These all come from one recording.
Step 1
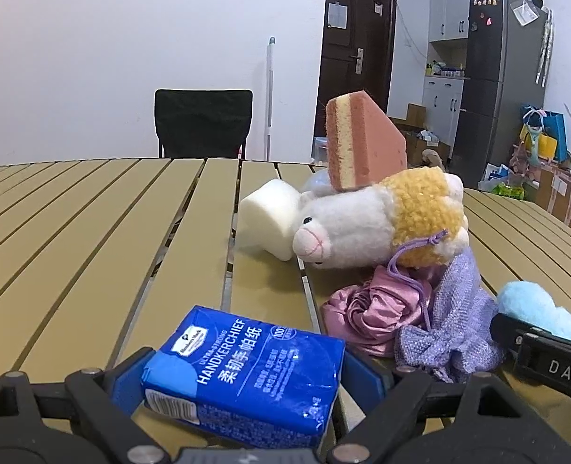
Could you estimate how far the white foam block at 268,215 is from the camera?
258 millimetres
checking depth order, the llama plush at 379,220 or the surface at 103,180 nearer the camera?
the llama plush at 379,220
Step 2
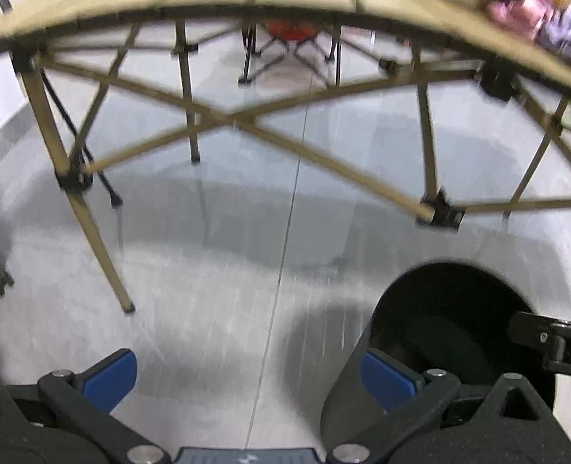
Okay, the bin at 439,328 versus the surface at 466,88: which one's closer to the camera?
the bin at 439,328
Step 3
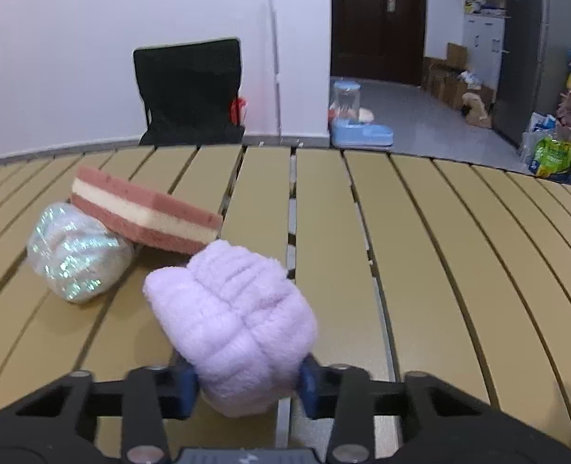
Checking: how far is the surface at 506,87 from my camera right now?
2144 millimetres
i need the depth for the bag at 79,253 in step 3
184 millimetres
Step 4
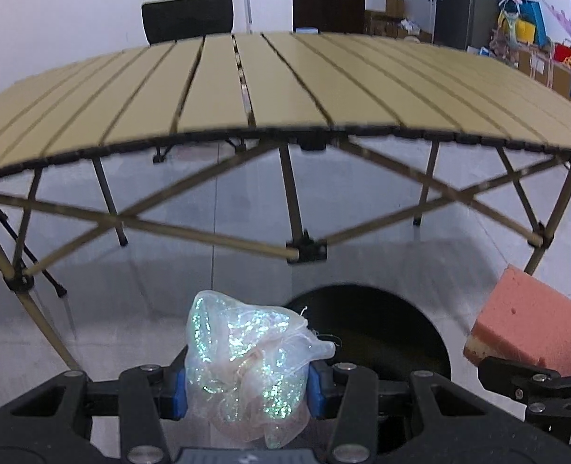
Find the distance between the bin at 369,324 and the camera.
461 millimetres
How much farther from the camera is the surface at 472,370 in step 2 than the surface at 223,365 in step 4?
276 millimetres
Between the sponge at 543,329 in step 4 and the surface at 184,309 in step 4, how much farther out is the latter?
583 millimetres
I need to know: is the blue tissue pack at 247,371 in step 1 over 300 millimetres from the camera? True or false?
false
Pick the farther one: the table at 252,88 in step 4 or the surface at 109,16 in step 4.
the surface at 109,16 in step 4
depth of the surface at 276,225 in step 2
721 millimetres
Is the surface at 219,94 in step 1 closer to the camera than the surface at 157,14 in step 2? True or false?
false
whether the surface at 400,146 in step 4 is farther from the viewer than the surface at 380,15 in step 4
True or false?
false
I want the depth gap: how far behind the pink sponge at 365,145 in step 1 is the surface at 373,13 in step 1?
3218 millimetres
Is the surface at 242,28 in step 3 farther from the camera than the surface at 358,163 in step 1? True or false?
true
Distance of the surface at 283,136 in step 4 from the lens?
255 millimetres
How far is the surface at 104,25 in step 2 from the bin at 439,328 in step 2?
464 millimetres
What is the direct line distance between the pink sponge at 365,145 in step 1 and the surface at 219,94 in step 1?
1120 millimetres
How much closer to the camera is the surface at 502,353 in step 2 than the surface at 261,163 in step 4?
877 millimetres
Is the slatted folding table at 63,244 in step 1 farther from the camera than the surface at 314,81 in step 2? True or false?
false
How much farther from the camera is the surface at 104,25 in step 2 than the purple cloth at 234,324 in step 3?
47 millimetres
